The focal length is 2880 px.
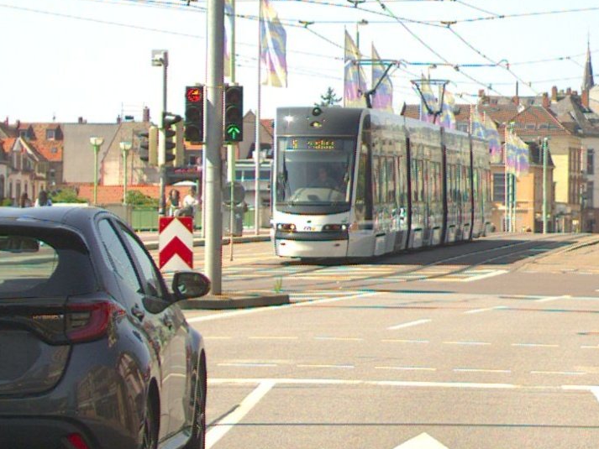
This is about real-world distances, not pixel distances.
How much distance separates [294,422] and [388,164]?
47.2 m

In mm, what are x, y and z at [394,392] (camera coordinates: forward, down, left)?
(22409, 1299, -738)

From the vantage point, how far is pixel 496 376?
25.0m

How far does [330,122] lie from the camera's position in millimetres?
66129

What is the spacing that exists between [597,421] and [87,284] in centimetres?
780

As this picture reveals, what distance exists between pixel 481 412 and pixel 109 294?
7.86 m

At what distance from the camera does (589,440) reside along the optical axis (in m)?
18.2

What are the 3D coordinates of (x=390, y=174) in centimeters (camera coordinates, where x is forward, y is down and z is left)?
(6636, -116, -209)

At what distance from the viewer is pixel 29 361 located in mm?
12595

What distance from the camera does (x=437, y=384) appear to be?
77.3ft

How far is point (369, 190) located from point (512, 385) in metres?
41.9

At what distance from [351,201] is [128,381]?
53021 mm

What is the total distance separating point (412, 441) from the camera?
699 inches

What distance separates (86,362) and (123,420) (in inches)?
11.8

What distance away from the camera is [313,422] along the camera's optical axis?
19.2 m

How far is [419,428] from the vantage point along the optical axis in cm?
1900

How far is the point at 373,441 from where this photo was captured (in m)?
17.8

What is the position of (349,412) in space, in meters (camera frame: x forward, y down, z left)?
(20.12, 1.31, -0.35)
